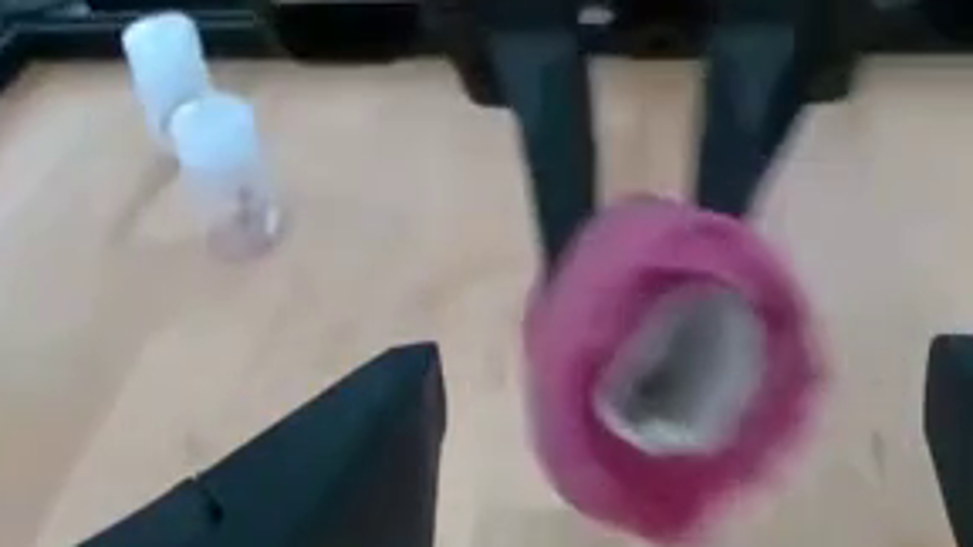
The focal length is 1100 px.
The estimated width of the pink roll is 0.041 m.
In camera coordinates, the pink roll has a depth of 0.142 m.
